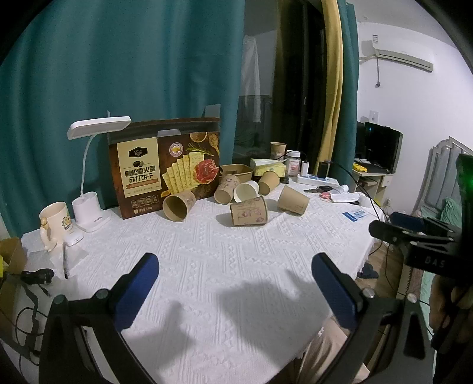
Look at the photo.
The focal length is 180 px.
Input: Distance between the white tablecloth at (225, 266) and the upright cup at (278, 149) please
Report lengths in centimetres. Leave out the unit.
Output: 60.4
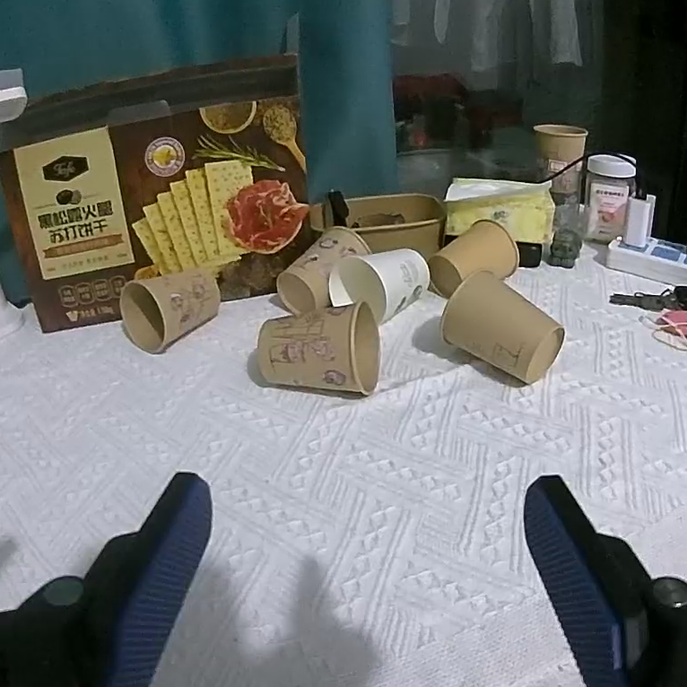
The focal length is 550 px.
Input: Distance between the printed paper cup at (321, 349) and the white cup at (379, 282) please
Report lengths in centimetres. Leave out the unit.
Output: 11.2
